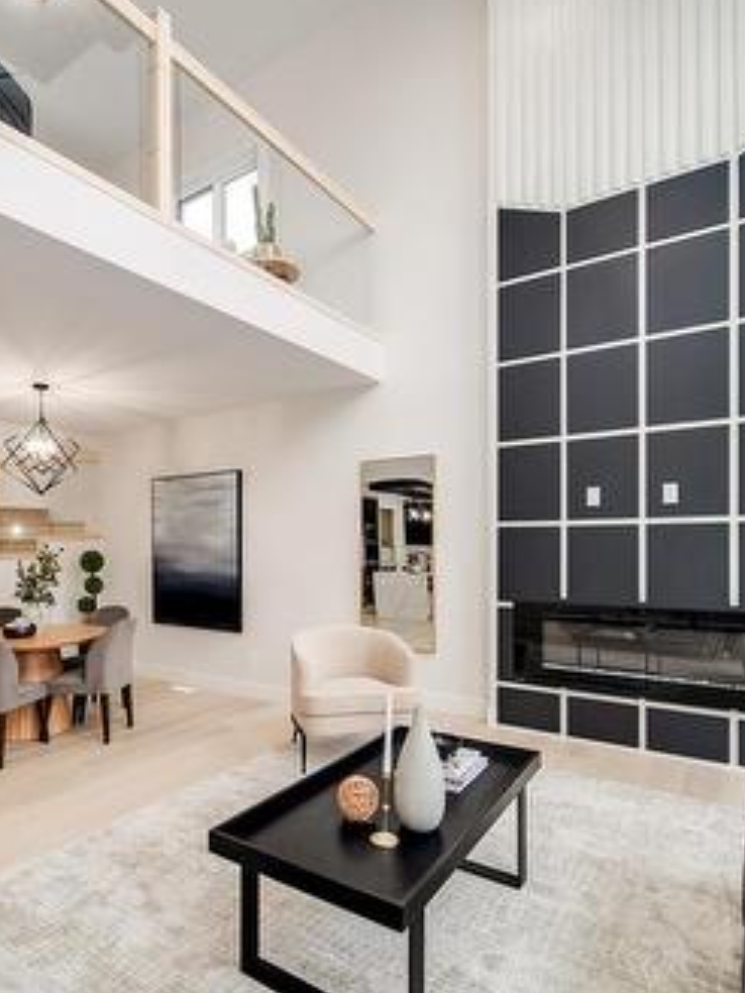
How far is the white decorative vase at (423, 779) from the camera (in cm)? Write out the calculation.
Endpoints: (420, 708), (419, 834)
Physical span ≈ 39.0 cm
Span in the image = √((420 − 419)² + (834 − 708)²) = 126 px
Focal length ≈ 620 px
Distance from the camera = focal length × physical span ÷ span in the image = 620 × 39.0 ÷ 126 = 191.9 cm
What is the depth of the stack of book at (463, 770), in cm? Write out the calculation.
Endpoints: (446, 790), (485, 755)
Physical span ≈ 20.0 cm
Span in the image = √((485 − 446)² + (790 − 755)²) = 52 px
Distance from the camera = focal length × physical span ÷ span in the image = 620 × 20.0 ÷ 52 = 238.5 cm
